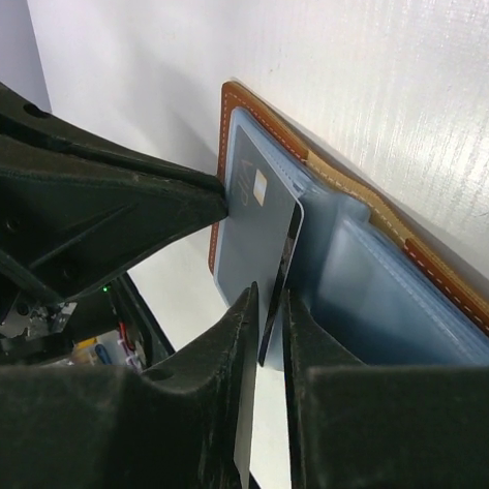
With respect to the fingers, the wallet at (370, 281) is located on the right.
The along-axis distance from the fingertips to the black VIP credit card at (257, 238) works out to 18 millimeters.
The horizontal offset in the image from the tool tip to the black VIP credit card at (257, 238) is 5 millimeters left.
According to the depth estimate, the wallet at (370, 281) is 105 millimeters from the camera.
